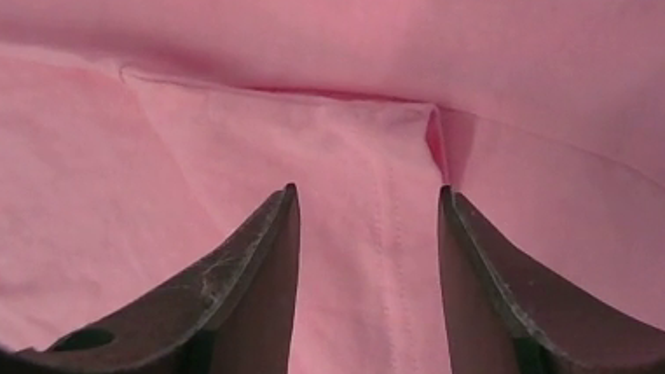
**Would a 2.4 inches advance of the TCP along its approach vector fall short of the pink cloth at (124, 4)?**
Yes

**What lateral offset do the fingertips have to make up to be aligned with the pink cloth? A rough figure will do. Spell it out.**
Four inches to the left

